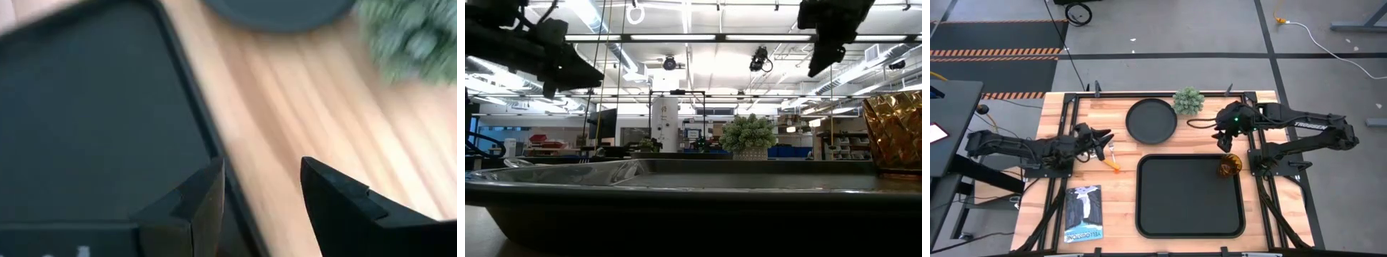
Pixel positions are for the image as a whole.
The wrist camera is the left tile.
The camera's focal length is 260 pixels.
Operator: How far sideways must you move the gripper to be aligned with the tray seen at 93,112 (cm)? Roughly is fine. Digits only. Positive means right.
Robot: -20
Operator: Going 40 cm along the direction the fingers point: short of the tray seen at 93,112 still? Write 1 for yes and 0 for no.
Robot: 0
